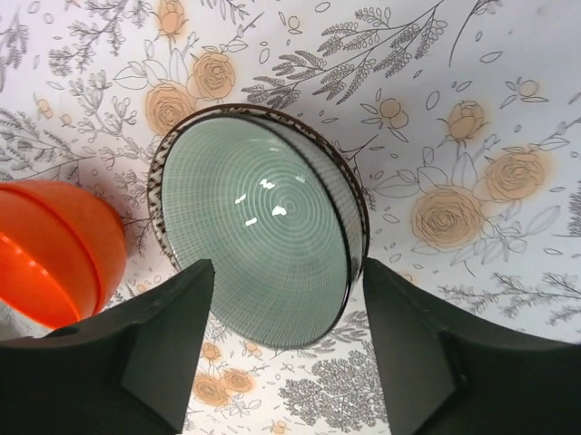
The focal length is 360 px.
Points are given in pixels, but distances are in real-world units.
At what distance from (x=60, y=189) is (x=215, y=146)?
0.429ft

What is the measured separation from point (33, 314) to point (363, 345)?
249 mm

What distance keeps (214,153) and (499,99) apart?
14.3 cm

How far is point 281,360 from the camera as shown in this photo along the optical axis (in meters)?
0.299

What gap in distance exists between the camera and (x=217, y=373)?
33.3 cm

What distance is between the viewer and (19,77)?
25.1 cm

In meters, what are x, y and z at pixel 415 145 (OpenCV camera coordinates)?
(0.068, -0.041, 0.193)

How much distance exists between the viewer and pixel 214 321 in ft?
0.988

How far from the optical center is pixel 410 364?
0.295 feet

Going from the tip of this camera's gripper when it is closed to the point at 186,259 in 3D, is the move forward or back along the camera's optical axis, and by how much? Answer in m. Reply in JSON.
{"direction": "forward", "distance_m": 0.048}

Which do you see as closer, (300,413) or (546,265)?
(546,265)

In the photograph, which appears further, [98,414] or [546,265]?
[546,265]

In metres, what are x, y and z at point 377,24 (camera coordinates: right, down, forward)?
(0.042, -0.097, 0.174)

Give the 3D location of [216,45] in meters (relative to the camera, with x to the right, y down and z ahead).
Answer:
(-0.042, -0.100, 0.202)

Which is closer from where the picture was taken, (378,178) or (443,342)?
(443,342)

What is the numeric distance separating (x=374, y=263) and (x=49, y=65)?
254 millimetres

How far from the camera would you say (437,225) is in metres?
0.209

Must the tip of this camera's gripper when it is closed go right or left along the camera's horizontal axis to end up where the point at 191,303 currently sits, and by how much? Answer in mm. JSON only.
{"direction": "left", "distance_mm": 31}

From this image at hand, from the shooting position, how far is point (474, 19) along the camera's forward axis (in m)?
0.162

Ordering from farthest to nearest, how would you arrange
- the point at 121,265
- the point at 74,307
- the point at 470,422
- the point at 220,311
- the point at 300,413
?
the point at 300,413 → the point at 121,265 → the point at 74,307 → the point at 220,311 → the point at 470,422

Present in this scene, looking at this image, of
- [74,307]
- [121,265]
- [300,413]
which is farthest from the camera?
[300,413]

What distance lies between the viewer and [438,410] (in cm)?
7.3

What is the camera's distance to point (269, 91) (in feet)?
0.669

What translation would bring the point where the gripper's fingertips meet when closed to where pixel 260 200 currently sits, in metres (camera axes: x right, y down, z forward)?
(-0.016, -0.031, 0.055)

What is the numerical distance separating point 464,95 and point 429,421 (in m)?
0.155

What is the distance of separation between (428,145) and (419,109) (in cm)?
2.0

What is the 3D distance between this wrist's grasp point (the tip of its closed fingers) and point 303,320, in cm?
3.3
